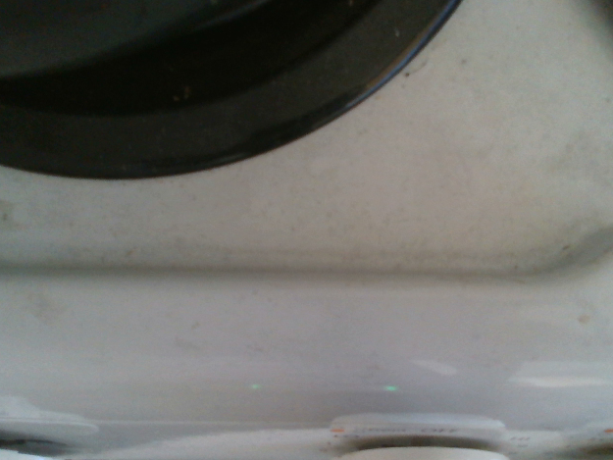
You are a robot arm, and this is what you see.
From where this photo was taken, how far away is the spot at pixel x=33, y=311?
approx. 12.5cm
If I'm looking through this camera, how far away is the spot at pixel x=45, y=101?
approx. 13.4cm
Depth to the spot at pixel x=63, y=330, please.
approx. 12.4cm
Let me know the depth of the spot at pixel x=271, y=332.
approx. 12.4cm
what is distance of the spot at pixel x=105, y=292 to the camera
approx. 12.7cm
